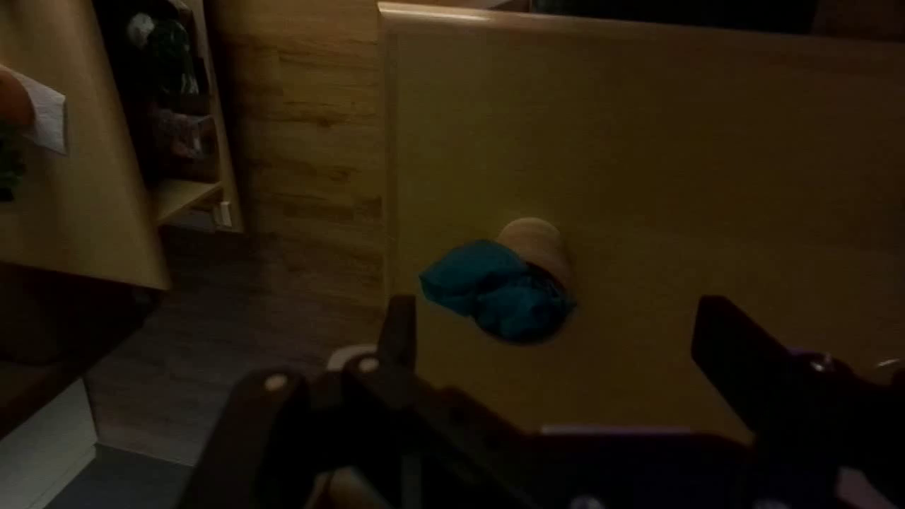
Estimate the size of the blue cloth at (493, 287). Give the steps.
Actual size ~ 13.2 cm
Edges: (442, 259), (561, 324)
Apparent size = sqrt((561 - 442)**2 + (324 - 259)**2) = 136 px
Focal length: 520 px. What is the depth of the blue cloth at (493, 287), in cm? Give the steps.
Distance = focal length * actual size / apparent size = 520 * 13.2 / 136 = 50.5 cm
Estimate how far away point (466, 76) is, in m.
0.54
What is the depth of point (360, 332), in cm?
176.4
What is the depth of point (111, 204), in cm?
115.2
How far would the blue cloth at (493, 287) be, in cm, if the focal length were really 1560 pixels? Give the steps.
Distance = focal length * actual size / apparent size = 1560 * 13.2 / 136 = 151.4 cm
